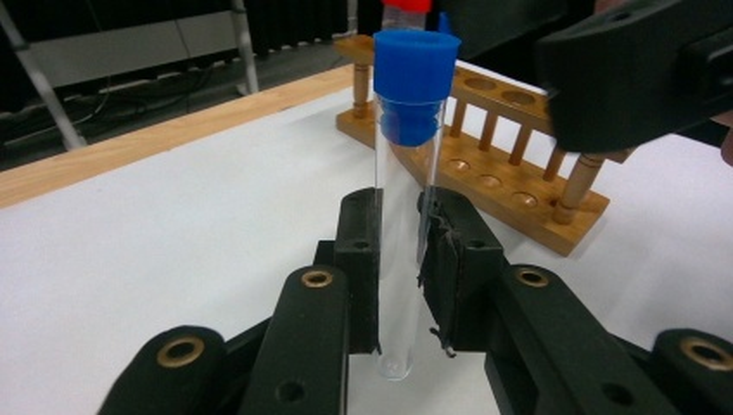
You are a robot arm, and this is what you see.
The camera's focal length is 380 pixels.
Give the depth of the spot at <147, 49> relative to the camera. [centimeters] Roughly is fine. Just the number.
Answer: 144
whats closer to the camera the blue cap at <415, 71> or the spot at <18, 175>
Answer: blue cap at <415, 71>
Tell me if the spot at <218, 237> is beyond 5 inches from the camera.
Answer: Yep.
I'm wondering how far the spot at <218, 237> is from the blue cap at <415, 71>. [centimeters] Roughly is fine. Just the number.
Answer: 24
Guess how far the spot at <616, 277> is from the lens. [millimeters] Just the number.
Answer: 245
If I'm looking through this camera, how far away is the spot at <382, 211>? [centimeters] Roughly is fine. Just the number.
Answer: 8
